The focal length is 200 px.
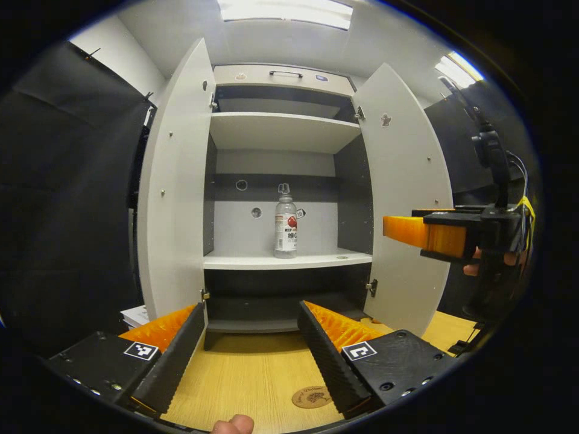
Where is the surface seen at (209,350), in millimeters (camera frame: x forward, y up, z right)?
(401, -451, -209)

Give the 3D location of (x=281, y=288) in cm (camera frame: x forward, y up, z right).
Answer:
(67.8, -30.3, -2.0)

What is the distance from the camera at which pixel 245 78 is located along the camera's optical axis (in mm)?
451

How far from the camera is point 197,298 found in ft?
1.047

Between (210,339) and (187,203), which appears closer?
(187,203)

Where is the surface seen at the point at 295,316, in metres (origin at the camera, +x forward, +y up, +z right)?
(0.495, -0.325, 0.031)

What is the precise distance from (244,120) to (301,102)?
0.831 ft

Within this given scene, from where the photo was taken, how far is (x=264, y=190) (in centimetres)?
69.4

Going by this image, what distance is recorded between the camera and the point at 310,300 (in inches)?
24.14

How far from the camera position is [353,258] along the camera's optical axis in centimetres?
49.3

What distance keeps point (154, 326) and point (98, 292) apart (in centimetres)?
80.6

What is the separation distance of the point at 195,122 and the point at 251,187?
0.394 meters

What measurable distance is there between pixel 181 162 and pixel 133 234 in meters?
0.795

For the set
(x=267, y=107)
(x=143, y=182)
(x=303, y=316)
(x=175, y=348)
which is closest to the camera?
(x=175, y=348)

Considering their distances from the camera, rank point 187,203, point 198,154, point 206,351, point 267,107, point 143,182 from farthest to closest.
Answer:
point 267,107, point 206,351, point 198,154, point 187,203, point 143,182

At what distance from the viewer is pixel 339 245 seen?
73.7 cm

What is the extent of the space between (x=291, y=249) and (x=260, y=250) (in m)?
0.210

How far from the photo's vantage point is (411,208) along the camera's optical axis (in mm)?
365

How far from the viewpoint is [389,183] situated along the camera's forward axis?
433 millimetres

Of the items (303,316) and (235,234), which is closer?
(303,316)

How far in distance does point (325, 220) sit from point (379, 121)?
0.460 metres

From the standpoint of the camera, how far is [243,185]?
67.6cm
